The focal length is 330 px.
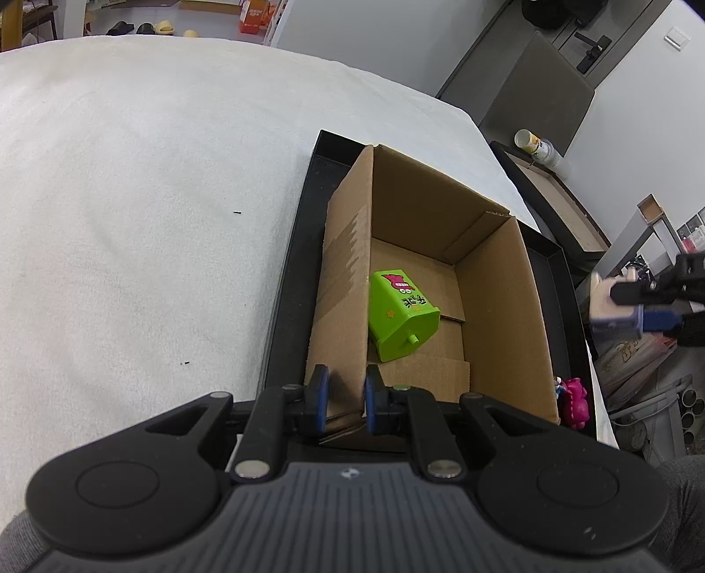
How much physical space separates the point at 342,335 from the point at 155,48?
620mm

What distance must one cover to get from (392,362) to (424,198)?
0.136 meters

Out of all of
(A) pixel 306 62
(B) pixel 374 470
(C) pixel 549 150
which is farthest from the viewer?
(C) pixel 549 150

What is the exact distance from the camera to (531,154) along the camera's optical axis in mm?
826

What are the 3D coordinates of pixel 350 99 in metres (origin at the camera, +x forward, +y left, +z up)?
(0.491, -0.002, 0.336)

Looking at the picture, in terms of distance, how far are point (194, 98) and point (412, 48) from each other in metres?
1.474

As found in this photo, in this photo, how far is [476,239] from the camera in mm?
293

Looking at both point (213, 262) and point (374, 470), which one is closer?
point (374, 470)

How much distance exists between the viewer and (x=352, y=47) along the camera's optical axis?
4.223ft

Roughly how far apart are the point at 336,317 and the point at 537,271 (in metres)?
0.405

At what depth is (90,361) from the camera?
168mm

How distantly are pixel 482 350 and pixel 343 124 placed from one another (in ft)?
1.185

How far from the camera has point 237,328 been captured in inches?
8.93

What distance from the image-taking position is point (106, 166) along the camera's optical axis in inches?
9.48

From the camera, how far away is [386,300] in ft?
0.755

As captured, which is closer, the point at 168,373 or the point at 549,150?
the point at 168,373

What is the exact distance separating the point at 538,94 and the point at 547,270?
26.13 inches

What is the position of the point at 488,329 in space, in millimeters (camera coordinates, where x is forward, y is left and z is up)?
(262, -119, -29)

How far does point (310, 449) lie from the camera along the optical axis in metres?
0.181

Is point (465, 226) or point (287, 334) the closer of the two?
point (287, 334)

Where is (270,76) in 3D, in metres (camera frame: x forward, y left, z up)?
(0.442, 0.128, 0.362)

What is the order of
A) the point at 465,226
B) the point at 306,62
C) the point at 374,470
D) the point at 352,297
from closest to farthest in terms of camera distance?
the point at 374,470 → the point at 352,297 → the point at 465,226 → the point at 306,62

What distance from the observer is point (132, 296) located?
202 millimetres
